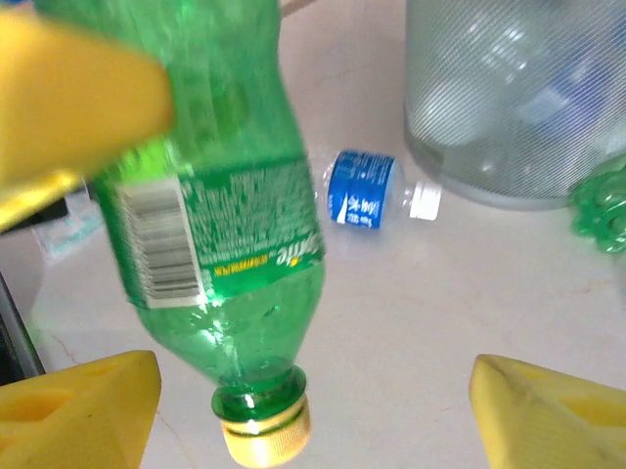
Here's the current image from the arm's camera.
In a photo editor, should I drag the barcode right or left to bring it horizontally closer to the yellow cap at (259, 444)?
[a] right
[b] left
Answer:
[a]
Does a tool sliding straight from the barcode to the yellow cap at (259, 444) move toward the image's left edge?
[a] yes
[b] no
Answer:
[b]
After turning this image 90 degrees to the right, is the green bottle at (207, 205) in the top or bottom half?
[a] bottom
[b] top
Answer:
[b]
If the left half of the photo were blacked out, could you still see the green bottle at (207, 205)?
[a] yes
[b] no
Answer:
[b]
